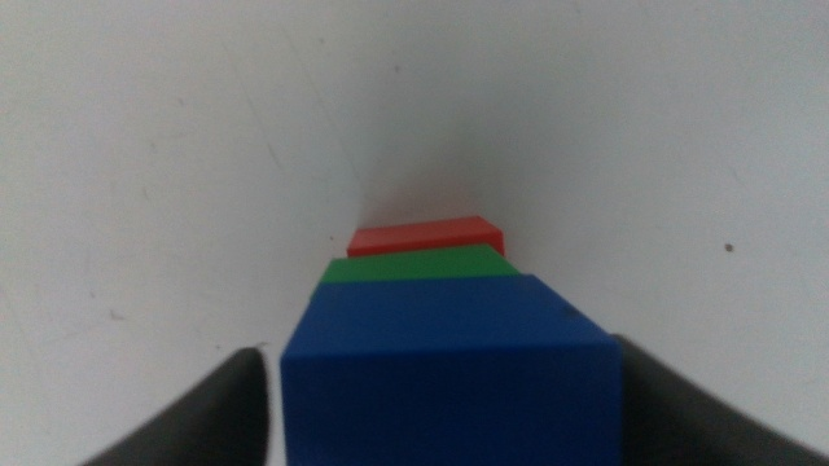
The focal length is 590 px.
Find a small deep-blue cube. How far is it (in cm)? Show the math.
Location: (456, 370)
Endpoints: (281, 370), (621, 370)
Size in the image = 621 - 281 = 340 px
Real size ~ 5.9 cm
Depth = focal length * real size / size in the image = 590 * 5.9 / 340 = 10.2 cm
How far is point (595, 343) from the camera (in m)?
0.104
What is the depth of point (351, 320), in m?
0.121
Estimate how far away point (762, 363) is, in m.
0.248
